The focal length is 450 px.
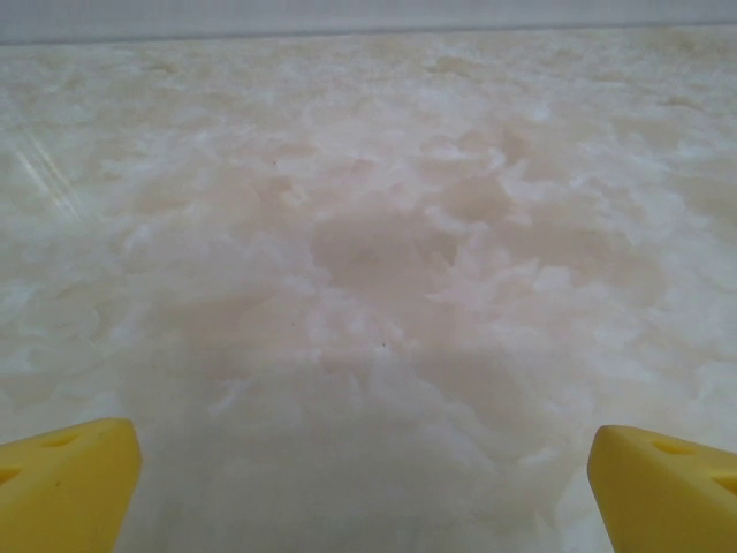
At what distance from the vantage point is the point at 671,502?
0.233 ft

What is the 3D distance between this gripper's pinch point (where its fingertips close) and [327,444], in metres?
0.077

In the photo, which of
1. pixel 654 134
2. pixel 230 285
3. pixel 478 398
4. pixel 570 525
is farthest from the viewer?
pixel 654 134

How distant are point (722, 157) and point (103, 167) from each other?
367mm

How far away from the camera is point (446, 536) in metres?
0.147

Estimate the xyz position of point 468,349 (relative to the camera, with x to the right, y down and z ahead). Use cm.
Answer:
(4.5, 2.9, 18.9)

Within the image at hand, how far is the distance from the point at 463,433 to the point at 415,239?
0.099m

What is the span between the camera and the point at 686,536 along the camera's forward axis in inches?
2.69

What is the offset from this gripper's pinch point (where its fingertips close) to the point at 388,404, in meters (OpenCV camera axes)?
(0.010, 0.014, 0.081)

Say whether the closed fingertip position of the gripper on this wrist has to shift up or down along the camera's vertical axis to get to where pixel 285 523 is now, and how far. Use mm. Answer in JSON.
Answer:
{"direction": "down", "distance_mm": 47}

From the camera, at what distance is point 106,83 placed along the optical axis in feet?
1.059

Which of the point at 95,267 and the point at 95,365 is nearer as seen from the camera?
the point at 95,365

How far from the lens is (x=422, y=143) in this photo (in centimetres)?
27.6

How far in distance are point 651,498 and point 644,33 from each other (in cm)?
41.6

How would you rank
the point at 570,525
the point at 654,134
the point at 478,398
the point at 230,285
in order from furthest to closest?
1. the point at 654,134
2. the point at 230,285
3. the point at 478,398
4. the point at 570,525

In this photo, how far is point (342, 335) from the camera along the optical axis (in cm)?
19.4

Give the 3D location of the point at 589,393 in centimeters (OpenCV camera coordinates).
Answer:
(9.0, 4.5, 17.7)

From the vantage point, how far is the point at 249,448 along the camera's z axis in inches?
6.48

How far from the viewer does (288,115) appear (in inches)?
11.62

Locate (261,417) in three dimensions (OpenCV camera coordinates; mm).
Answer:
(-37, 52, 172)

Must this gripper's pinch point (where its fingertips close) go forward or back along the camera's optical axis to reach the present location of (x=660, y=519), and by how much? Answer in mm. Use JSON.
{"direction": "back", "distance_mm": 20}

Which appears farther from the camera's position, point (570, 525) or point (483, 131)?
point (483, 131)

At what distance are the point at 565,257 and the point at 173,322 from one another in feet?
0.609

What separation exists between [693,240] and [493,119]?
0.135 metres

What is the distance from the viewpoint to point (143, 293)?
8.18 inches

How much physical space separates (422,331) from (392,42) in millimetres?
267

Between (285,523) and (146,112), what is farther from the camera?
(146,112)
